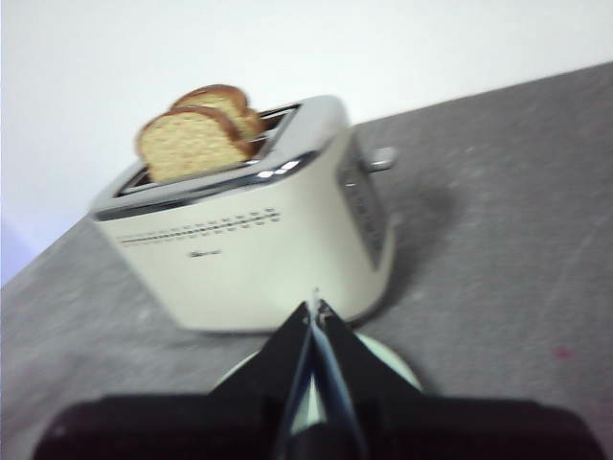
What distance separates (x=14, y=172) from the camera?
40.53 inches

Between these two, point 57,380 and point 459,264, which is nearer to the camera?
point 459,264

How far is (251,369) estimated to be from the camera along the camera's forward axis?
0.088m

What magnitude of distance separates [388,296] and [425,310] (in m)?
0.044

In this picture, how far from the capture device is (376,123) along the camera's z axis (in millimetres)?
788

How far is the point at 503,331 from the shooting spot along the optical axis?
13.65 inches

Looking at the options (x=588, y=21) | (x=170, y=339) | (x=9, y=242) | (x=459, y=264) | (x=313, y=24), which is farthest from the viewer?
(x=9, y=242)

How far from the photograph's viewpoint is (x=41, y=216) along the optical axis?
3.409ft

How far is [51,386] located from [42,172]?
680mm

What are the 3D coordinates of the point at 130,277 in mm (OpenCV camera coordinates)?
(-280, 74, 663)

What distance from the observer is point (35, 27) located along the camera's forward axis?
0.823 m

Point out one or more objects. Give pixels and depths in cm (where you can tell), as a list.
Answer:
- plate [388,362]
- bread [187,144]: 35.7 cm

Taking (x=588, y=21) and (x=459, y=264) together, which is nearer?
(x=459, y=264)

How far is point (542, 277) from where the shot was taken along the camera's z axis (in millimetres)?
374

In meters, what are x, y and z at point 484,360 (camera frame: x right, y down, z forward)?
(0.130, 0.101, 0.333)

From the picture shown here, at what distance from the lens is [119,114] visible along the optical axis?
90.2cm

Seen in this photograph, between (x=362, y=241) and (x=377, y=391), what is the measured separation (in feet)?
0.969

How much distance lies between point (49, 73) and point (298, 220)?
2.679 feet
